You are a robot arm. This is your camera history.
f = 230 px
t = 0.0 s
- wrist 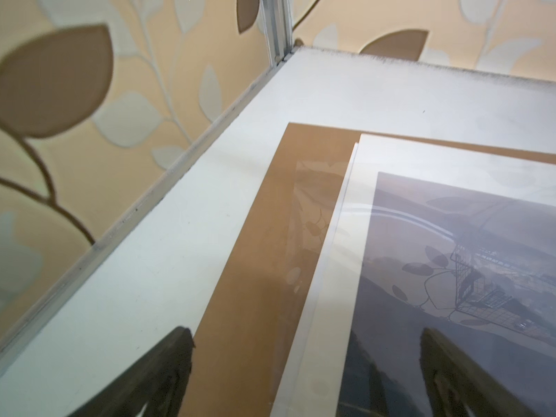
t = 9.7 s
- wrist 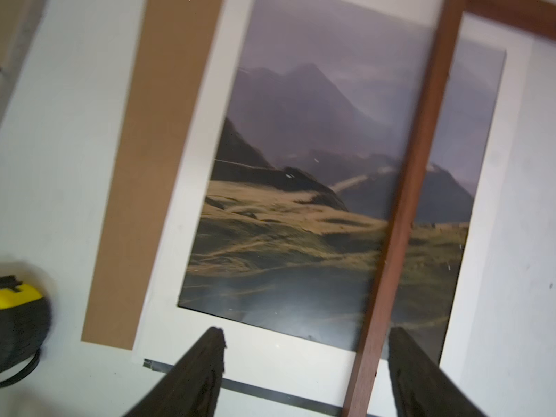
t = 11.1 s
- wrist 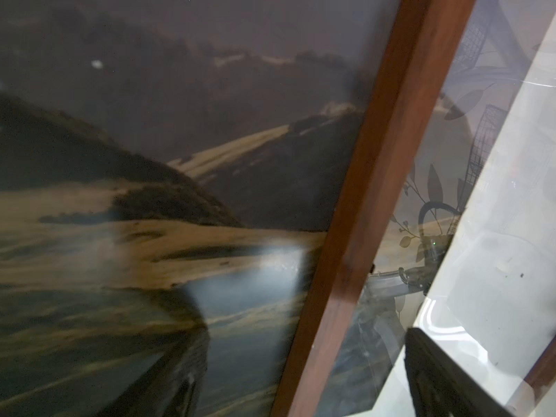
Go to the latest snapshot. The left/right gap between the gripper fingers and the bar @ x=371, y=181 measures 25 mm right.
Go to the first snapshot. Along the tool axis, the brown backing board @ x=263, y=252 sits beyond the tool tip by 90 mm.
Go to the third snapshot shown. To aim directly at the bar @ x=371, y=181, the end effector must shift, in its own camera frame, up.
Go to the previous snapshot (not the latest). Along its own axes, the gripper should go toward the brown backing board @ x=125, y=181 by 169 mm left and 11 mm up.
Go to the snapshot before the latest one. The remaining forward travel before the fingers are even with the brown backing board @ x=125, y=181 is 148 mm.
